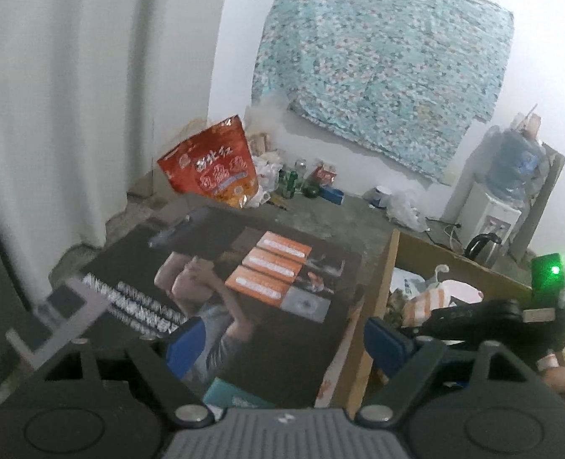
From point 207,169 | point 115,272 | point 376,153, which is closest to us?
point 115,272

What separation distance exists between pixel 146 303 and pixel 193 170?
3.118 feet

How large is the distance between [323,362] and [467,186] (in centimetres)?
177.9

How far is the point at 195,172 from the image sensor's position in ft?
4.294

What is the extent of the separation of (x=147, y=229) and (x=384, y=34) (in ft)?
5.228

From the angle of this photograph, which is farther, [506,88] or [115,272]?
[506,88]

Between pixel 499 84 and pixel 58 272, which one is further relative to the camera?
pixel 499 84

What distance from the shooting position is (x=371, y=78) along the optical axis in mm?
1564

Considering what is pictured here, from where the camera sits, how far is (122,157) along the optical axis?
3.885 ft

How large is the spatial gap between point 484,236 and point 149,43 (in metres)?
1.857

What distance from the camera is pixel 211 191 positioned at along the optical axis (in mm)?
1391

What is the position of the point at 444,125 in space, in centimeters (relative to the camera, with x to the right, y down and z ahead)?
(93.5, -61.7, 158.4)

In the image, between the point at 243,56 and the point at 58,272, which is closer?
the point at 58,272

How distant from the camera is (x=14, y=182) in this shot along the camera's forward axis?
0.647 metres

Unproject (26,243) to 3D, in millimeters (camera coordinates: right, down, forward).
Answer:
(-730, 24, 675)

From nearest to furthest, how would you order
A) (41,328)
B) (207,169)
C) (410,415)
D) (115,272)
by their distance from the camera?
(410,415) < (41,328) < (115,272) < (207,169)

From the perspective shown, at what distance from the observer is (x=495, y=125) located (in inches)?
58.57

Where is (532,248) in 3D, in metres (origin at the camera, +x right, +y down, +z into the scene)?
(1.769, 0.095, 1.695)

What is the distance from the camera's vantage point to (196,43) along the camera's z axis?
1.083m

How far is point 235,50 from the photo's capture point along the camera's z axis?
129.1 centimetres

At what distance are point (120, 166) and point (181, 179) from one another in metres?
0.282

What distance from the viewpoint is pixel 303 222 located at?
158.6cm

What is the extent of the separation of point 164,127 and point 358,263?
1.086 metres
